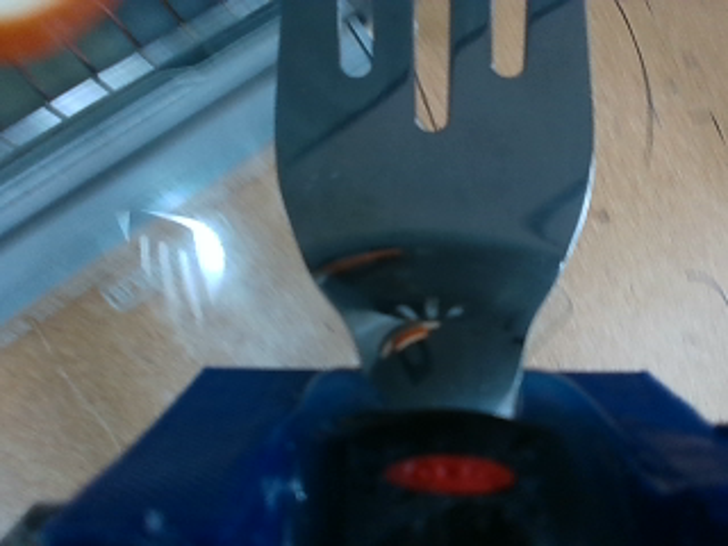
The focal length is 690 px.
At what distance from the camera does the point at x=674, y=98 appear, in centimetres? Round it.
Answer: 48
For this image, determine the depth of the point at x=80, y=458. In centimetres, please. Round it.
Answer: 33
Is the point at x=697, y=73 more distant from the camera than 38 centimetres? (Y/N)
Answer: Y
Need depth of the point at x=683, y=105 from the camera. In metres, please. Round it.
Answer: 0.48
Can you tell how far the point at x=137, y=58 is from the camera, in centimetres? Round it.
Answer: 26
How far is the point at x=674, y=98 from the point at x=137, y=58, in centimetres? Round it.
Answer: 37
